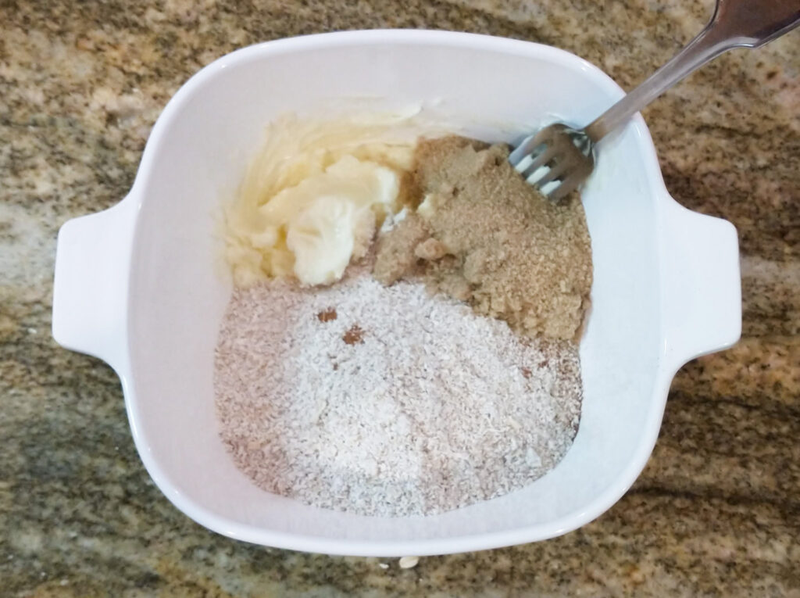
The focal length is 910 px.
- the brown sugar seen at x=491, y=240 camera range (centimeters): 32
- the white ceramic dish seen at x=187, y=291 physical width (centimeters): 23
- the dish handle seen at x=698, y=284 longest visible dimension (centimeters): 5
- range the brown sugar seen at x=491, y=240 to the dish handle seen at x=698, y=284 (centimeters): 7
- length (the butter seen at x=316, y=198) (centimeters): 8
